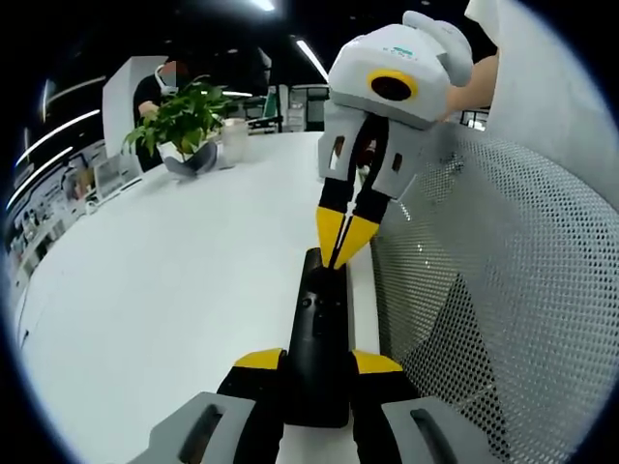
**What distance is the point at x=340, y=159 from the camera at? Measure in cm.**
Around 13.4 centimetres.

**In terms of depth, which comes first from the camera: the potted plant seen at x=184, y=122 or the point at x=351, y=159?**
The point at x=351, y=159, I think.

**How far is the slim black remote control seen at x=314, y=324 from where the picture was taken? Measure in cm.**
Roughly 12.7 centimetres from the viewpoint.

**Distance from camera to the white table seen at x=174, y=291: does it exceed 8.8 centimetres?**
yep

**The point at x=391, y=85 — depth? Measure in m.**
0.082 metres, roughly.

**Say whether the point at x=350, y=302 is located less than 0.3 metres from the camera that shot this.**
yep

